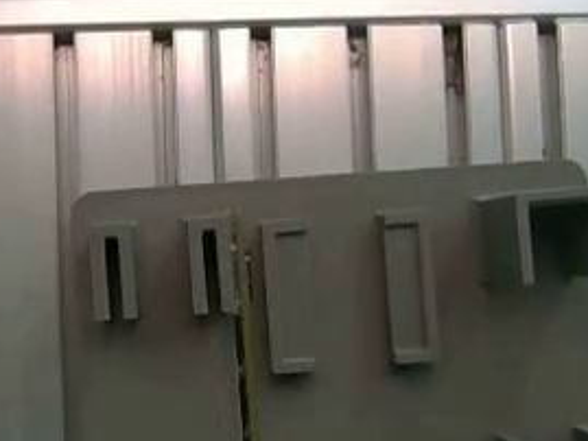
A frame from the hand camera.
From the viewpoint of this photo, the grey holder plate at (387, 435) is 346 millimeters away.
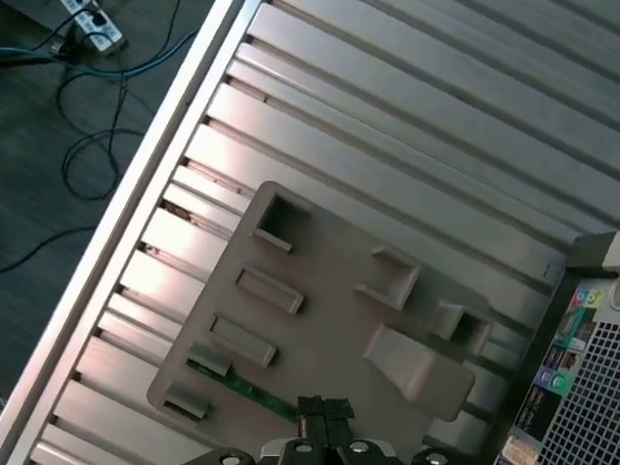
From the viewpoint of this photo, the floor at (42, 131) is 1186 millimeters away.
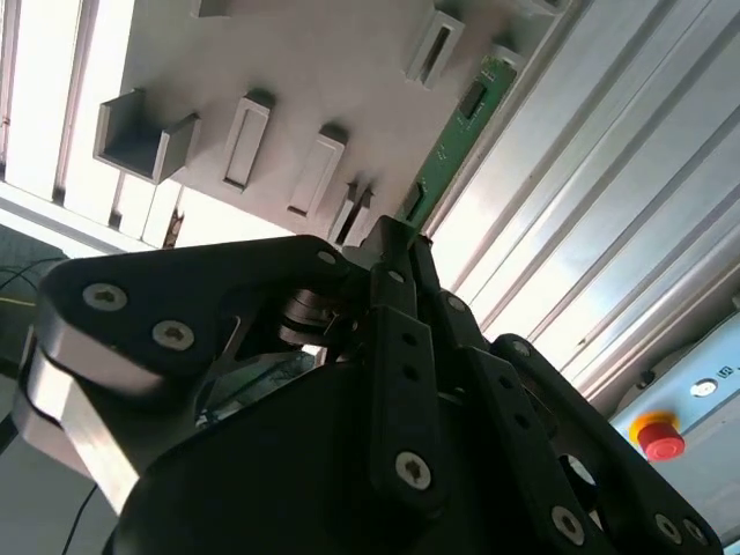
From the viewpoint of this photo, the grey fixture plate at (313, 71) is 260 millimeters away.
